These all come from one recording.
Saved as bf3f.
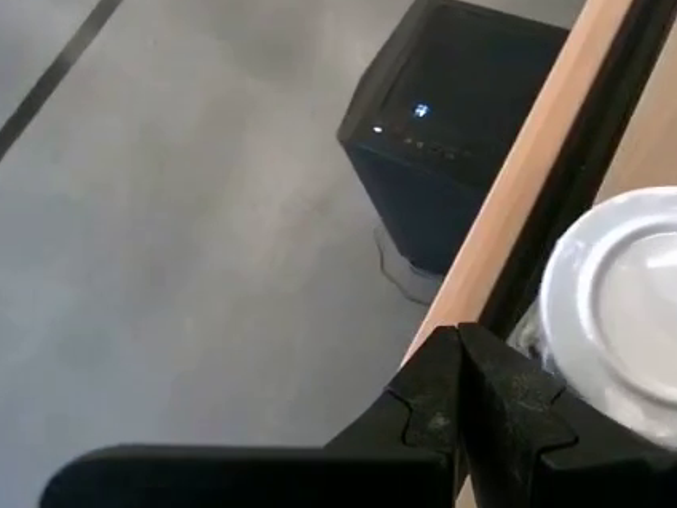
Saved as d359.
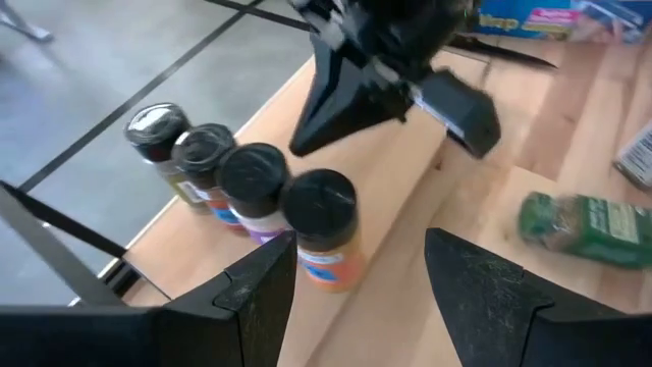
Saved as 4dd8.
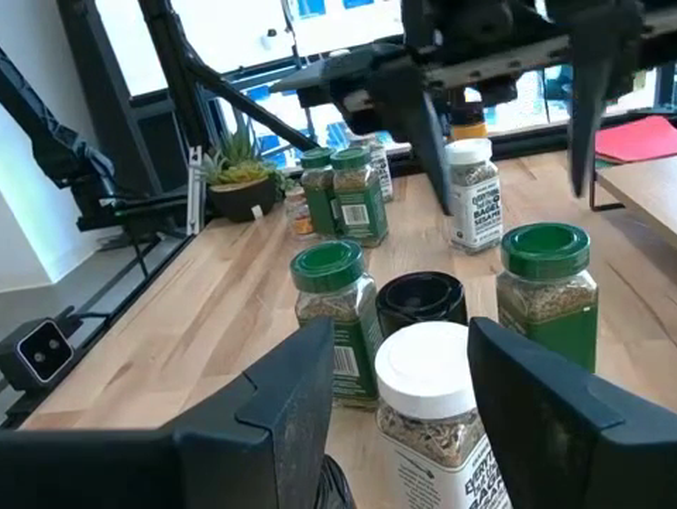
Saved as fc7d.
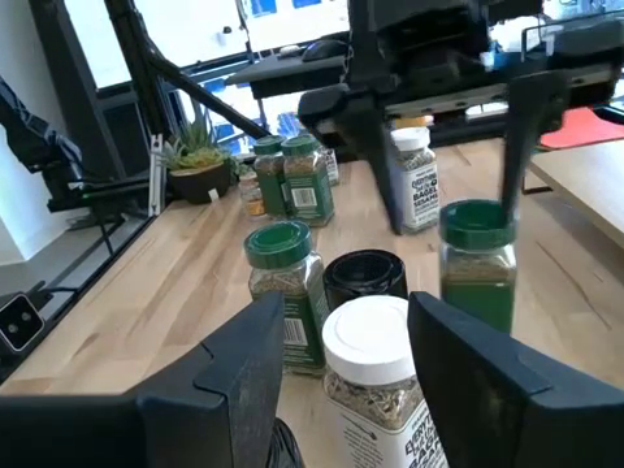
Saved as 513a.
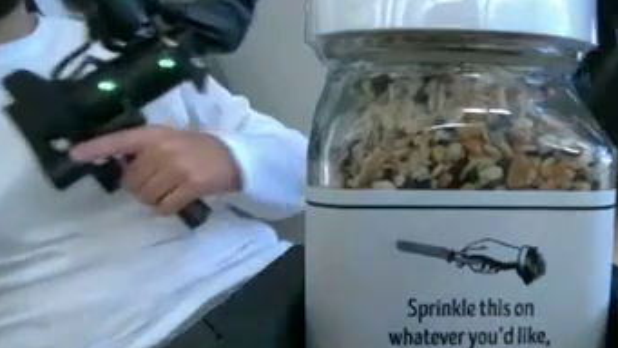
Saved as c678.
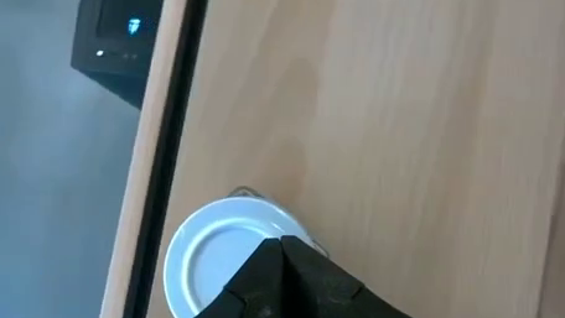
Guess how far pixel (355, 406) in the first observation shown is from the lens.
about 1.03 metres

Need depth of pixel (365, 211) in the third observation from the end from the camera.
about 0.55 metres

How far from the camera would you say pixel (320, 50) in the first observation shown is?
about 1.34 metres

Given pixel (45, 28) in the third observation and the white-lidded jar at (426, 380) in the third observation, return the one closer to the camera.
the white-lidded jar at (426, 380) in the third observation

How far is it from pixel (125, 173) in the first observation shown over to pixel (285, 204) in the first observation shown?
about 0.45 metres

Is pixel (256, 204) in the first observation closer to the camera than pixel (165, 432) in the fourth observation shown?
no

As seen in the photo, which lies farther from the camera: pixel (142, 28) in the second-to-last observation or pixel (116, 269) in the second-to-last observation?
pixel (116, 269) in the second-to-last observation

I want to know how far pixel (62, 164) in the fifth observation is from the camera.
about 0.51 metres

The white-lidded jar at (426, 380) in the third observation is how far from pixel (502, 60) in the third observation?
about 0.17 metres

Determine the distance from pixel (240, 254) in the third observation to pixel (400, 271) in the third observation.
about 0.23 metres

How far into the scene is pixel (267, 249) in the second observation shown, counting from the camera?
about 0.09 metres

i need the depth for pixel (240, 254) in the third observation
about 0.59 metres

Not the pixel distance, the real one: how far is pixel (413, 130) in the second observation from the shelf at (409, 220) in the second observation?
about 0.09 metres

